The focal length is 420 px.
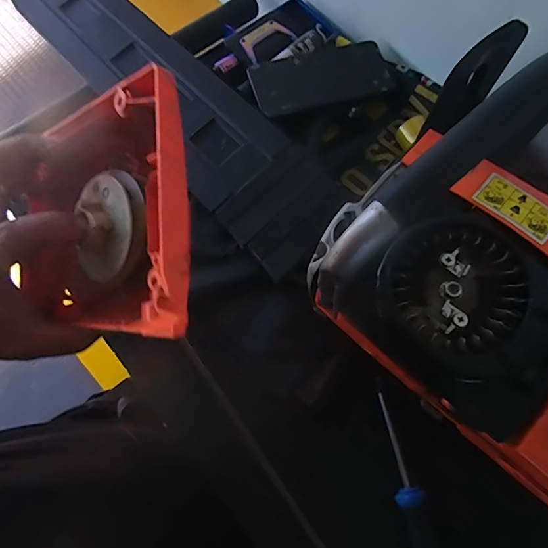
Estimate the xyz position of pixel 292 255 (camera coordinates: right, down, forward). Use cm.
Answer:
(1.9, -1.9, 43.4)

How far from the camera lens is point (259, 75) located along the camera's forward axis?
0.499 metres

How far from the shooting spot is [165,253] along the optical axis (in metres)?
0.190

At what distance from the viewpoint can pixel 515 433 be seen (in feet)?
0.946

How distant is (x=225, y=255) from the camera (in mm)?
443

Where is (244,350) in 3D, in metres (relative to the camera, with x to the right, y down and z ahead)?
(-0.030, 0.078, 0.430)

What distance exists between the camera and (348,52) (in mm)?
518

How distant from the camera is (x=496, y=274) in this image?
0.311 meters

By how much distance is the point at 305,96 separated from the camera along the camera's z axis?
486 millimetres

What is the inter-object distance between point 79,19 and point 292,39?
284 millimetres

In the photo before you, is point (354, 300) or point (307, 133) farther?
point (307, 133)

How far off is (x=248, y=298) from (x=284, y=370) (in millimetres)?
81

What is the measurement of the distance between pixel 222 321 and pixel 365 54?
36.6cm

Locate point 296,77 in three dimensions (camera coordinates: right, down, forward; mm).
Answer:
(27, -231, 496)

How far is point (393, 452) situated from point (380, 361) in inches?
3.84

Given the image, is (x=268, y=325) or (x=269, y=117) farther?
(x=269, y=117)

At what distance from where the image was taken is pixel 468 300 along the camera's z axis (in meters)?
0.316

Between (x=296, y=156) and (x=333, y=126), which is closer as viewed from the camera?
(x=296, y=156)

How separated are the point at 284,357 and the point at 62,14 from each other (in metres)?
0.518

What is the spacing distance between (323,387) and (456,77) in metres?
0.297

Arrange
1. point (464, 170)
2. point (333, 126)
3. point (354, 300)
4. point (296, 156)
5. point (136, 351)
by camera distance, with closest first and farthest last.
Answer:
point (464, 170)
point (354, 300)
point (136, 351)
point (296, 156)
point (333, 126)

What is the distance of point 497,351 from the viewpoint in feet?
0.947

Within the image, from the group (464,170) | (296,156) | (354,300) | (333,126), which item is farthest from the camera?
(333,126)
